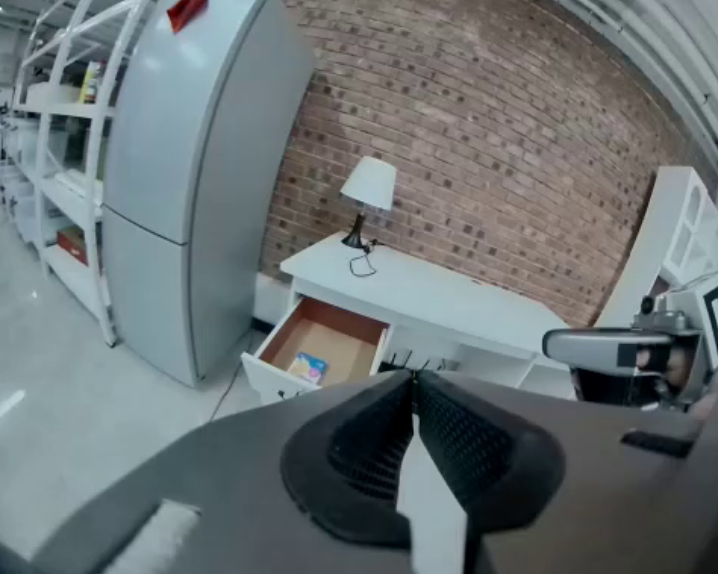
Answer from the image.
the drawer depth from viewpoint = 81 cm
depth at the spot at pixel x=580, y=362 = 13 cm
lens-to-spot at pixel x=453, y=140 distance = 88 cm
